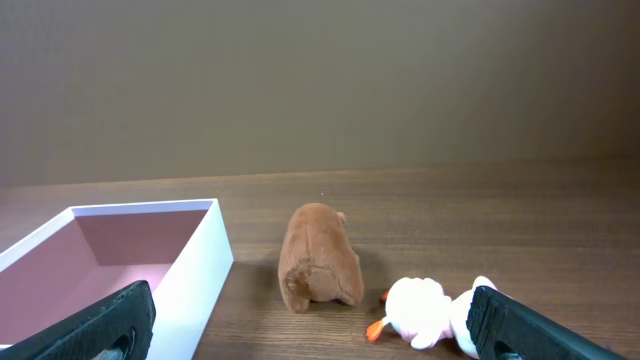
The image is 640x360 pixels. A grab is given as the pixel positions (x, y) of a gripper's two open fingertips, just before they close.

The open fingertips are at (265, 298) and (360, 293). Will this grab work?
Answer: No

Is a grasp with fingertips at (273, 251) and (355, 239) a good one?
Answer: Yes

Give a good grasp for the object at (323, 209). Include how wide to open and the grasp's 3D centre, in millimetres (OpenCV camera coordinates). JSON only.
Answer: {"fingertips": [[271, 252], [358, 241]], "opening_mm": 90, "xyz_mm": [-2, 70, 333]}

